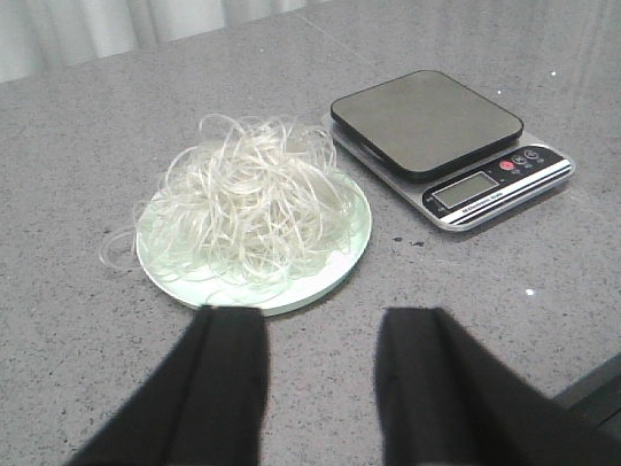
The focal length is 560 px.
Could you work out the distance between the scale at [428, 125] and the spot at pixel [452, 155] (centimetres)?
Just about 4.8cm.
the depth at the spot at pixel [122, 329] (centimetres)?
It's roughly 39.9cm from the lens.
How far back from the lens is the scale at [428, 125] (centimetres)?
I'd estimate 50.3cm.
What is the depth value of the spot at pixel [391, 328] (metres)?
The spot at pixel [391, 328] sits about 0.107m away.
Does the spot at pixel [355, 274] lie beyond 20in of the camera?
no
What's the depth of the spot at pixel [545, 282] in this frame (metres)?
0.407m, roughly.
